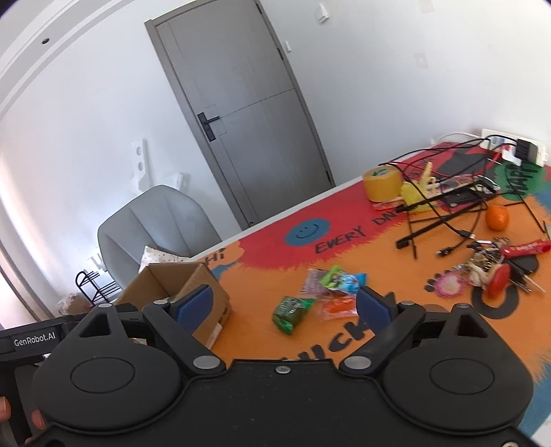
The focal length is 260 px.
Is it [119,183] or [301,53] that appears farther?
[119,183]

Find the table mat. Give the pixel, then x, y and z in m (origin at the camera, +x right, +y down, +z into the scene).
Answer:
(379, 272), at (0.137, 0.065, 0.344)

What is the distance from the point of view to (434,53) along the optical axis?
1.724ft

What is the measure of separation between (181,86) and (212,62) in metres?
0.292

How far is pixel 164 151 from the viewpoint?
1.755 metres

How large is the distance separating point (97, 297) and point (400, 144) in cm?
279.0

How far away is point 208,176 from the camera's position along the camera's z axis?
1.915 m

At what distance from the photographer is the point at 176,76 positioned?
1.559 meters

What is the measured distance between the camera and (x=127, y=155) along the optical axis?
1688mm

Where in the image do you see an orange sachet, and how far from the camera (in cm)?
(339,308), 29.7 cm

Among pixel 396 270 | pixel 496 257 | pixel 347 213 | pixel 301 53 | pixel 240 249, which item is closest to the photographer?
pixel 496 257

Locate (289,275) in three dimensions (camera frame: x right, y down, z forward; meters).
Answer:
(0.010, 0.082, 0.421)

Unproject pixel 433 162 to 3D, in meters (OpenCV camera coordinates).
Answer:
(0.381, -0.162, 0.557)

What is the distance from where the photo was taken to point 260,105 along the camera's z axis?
1.800 meters

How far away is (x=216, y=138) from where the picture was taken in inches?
71.68

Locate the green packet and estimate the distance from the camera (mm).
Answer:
[291, 311], 304 mm

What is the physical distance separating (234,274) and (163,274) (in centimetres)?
13.9

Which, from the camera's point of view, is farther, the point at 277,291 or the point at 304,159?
the point at 304,159

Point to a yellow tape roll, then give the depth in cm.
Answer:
[382,184], 47.7 cm

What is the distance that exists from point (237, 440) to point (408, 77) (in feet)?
3.220

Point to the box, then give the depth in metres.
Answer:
(220, 305), 0.354 metres

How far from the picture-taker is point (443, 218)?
360mm
